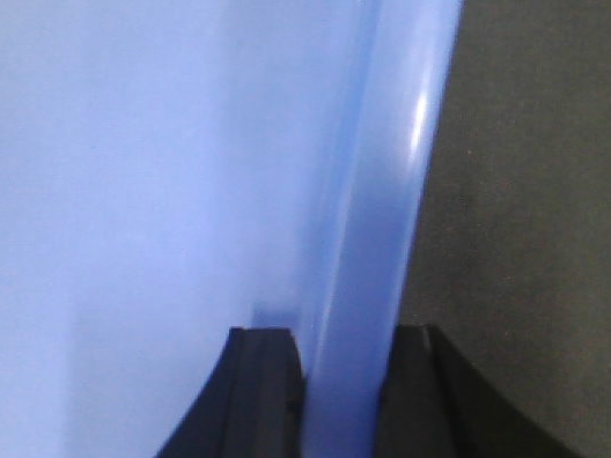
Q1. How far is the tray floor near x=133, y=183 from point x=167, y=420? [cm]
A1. Approx. 6.1 centimeters

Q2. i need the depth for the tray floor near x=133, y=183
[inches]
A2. Approx. 5.8 inches

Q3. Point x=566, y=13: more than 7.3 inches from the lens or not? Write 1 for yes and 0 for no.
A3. 1

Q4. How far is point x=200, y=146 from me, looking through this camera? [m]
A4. Approx. 0.145 meters

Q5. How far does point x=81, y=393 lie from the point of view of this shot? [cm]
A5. Approx. 15.0 centimeters

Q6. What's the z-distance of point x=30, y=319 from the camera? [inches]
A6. Approx. 5.9 inches

